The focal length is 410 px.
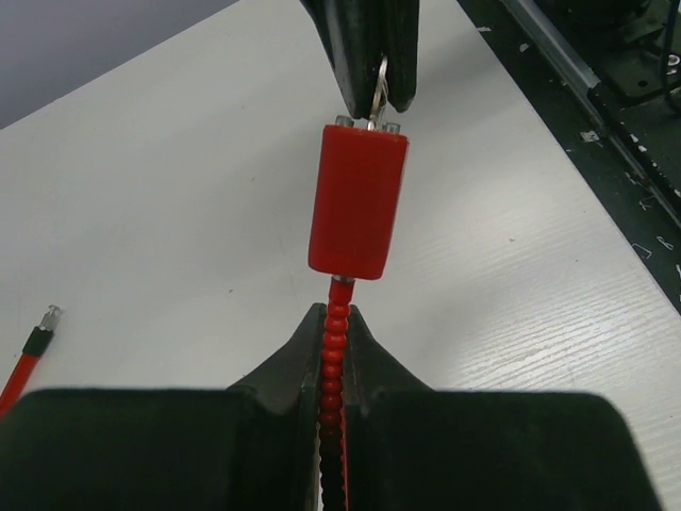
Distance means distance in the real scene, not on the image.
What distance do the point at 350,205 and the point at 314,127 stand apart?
33.4 centimetres

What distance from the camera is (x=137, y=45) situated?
1.845ft

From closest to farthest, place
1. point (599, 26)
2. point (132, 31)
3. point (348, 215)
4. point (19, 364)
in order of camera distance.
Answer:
point (348, 215) → point (599, 26) → point (19, 364) → point (132, 31)

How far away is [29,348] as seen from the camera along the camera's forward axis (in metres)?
0.38

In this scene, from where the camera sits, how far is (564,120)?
0.34 meters

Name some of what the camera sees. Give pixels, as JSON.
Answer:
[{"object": "ribbed red cable", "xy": [338, 293]}]

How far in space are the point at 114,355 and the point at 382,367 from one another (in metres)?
0.36

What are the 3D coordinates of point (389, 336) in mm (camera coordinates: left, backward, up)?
(-34, -305, -56)

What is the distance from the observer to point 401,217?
0.34 m

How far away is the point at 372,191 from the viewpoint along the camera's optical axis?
83mm

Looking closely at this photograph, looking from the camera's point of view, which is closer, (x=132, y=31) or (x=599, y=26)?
(x=599, y=26)

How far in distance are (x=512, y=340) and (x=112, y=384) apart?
33.2cm

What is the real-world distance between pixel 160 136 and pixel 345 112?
0.21 m

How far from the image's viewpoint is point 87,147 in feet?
1.59

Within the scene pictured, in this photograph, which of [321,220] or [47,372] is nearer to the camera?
[321,220]

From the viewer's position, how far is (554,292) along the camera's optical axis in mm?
284

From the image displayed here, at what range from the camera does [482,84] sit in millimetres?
360

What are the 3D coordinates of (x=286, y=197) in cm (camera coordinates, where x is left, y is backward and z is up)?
(5.1, -37.6, 5.8)
